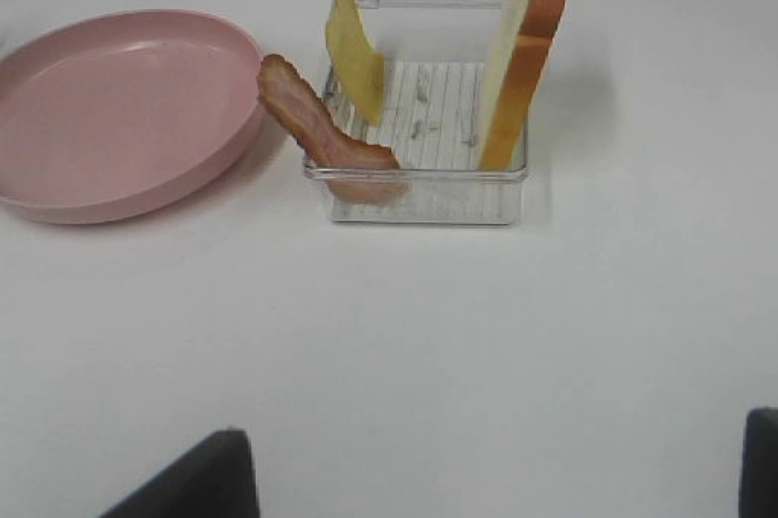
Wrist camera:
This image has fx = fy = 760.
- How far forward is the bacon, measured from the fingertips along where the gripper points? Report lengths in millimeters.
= 342
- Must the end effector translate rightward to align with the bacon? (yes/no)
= no
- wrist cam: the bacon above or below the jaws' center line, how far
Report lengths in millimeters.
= 8 up
